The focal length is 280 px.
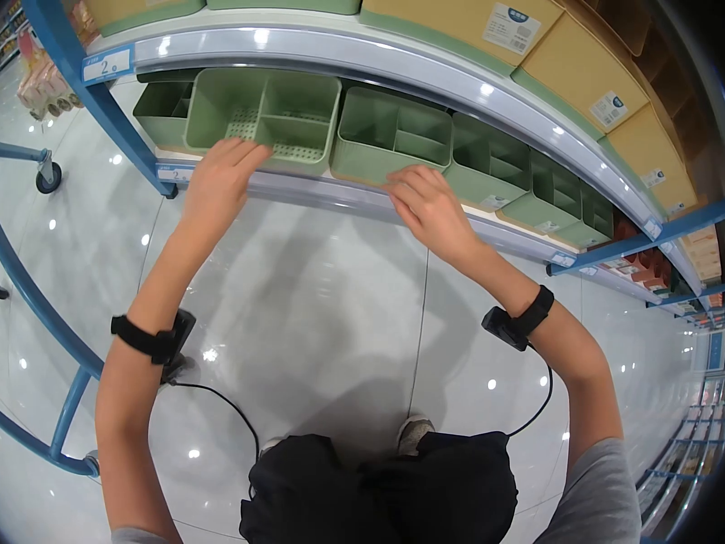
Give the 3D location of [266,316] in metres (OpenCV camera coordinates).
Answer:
(-0.179, 0.084, 0.496)

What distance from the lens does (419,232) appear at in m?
0.306

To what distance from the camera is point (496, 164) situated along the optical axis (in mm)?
428

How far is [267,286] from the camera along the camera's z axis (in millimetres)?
509

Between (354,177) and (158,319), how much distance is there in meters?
0.342

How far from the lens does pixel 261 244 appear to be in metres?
0.522

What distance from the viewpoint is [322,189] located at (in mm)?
446

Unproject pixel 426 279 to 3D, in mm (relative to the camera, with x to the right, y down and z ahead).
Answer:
(139, 16, 594)

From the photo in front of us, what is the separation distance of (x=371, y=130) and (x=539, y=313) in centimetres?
37.5

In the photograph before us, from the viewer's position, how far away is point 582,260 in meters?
0.566

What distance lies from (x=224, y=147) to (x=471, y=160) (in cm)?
42.2

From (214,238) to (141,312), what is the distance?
0.338ft

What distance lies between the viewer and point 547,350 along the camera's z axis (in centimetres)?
25.9

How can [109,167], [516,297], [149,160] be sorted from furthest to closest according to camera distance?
[109,167] > [149,160] > [516,297]

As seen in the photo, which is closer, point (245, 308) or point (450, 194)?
point (450, 194)

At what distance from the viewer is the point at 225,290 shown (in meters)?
0.489

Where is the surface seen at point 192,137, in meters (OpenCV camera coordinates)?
(-0.192, -0.157, 0.249)

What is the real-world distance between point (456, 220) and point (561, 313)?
0.533 ft

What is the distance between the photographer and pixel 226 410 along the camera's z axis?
0.439 m

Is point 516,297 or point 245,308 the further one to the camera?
point 245,308

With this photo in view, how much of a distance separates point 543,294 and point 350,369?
1.229 ft

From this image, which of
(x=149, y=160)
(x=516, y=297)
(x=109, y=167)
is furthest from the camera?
(x=109, y=167)
